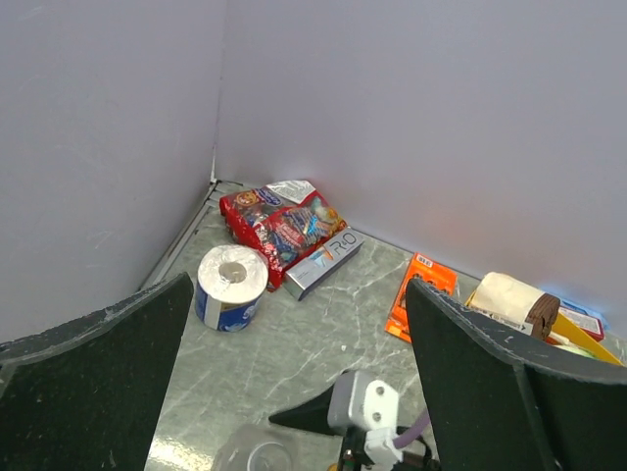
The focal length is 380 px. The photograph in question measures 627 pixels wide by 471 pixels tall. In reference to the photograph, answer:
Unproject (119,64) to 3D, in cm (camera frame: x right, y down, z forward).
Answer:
(-18.8, -16.9, 36.9)

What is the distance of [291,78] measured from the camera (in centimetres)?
64.1

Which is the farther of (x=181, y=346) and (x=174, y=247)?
(x=174, y=247)

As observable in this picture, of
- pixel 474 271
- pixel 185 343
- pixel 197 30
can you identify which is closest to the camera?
pixel 197 30

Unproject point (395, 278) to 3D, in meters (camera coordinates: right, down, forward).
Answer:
(0.172, 0.083, 0.796)

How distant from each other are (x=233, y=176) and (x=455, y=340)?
78.8 cm

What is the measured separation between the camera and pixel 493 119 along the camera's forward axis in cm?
60.9

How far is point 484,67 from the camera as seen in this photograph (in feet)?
1.83

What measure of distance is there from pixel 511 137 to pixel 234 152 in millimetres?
515

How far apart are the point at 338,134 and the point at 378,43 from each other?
0.575ft

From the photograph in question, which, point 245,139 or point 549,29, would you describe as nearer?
point 549,29

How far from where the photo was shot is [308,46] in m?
0.59

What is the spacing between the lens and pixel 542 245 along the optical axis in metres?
0.76

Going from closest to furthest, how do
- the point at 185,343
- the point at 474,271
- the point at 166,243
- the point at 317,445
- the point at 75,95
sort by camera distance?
the point at 75,95, the point at 317,445, the point at 185,343, the point at 166,243, the point at 474,271

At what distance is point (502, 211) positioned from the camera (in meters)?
0.73

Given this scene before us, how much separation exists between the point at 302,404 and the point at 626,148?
611 millimetres

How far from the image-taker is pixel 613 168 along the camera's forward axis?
61.3 centimetres

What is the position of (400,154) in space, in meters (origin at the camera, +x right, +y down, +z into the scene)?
(0.161, -0.152, 0.701)

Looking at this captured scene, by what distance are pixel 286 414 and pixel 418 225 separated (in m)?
0.53

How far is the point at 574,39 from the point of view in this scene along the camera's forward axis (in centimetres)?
50.9

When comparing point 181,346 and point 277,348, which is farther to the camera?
point 277,348

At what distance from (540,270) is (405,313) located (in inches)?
13.07

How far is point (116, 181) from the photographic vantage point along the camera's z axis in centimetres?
44.4
